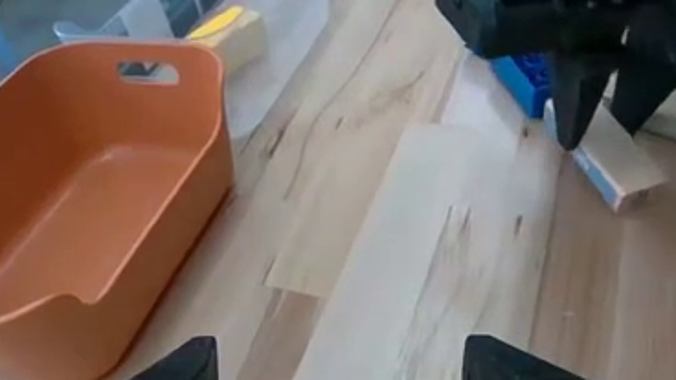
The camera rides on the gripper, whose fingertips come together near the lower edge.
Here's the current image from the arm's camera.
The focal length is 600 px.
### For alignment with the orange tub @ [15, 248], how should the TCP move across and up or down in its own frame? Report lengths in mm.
Left by 180 mm, down by 64 mm

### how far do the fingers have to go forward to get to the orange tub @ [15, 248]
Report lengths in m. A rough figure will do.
0.26 m

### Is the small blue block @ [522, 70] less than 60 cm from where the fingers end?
Yes

